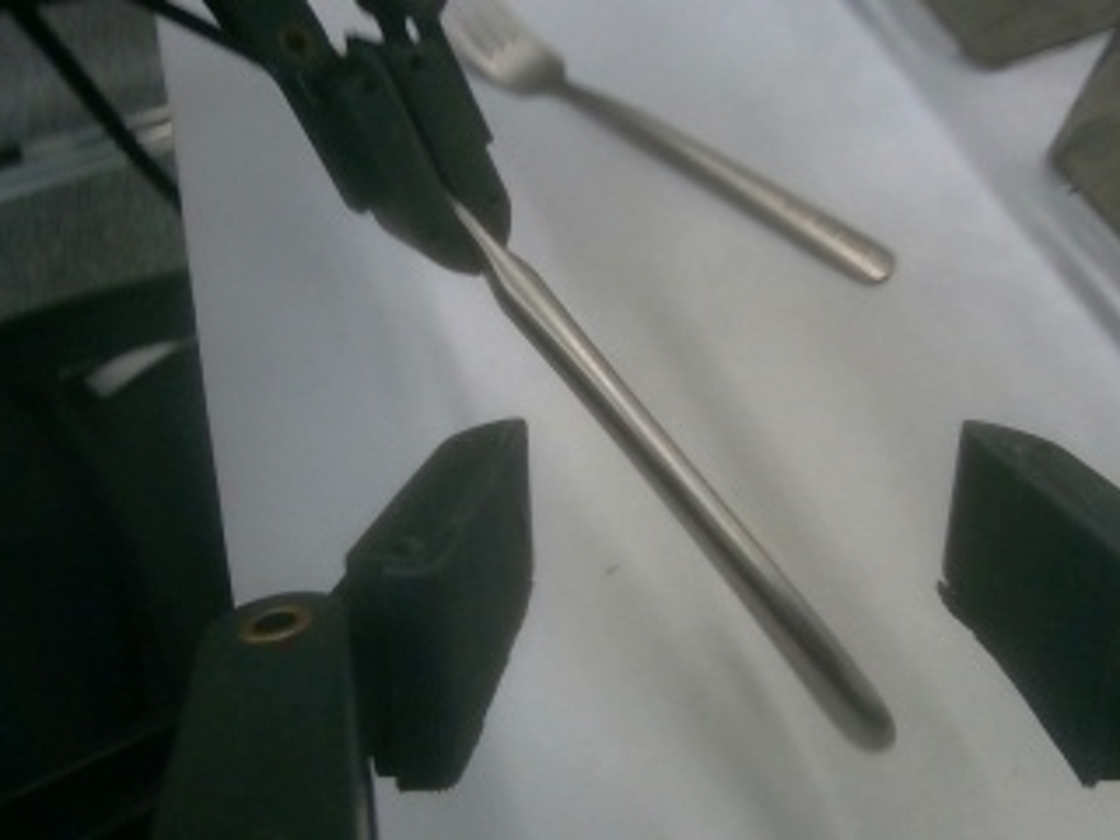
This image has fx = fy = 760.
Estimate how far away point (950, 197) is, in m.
0.24
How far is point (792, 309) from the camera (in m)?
0.22
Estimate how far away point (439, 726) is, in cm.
7.1
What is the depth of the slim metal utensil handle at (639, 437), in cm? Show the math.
Physical span: about 14.5 cm
Edge pixels: (456, 208), (885, 743)
Span in the image = sqrt((885 - 456)^2 + (743 - 208)^2) = 686 px
Depth = focal length * physical span / span in the image = 760 * 14.5 / 686 = 16.1 cm
